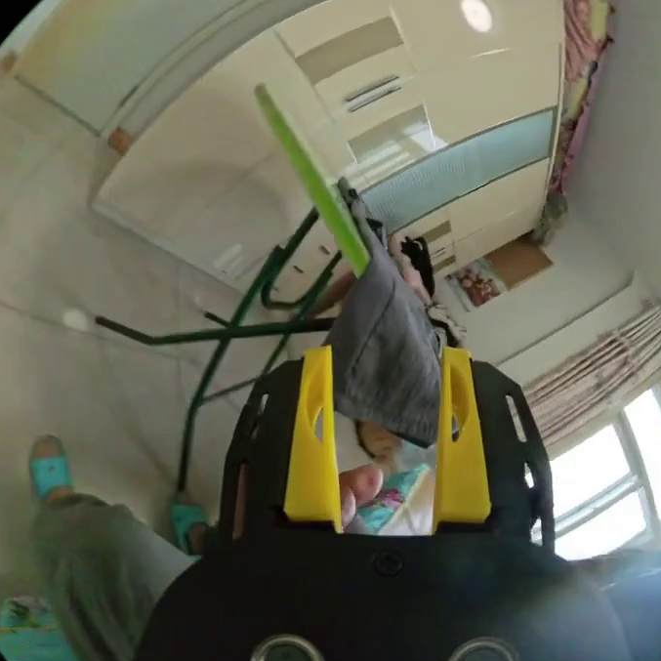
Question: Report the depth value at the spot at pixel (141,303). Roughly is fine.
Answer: Depth: 1.0 metres.

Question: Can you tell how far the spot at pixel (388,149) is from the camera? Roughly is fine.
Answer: Roughly 1.1 metres from the viewpoint.

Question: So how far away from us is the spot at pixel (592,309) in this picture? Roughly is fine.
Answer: The camera is 1.8 metres from the spot at pixel (592,309).

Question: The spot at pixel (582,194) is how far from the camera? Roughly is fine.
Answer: 1.8 metres or so.

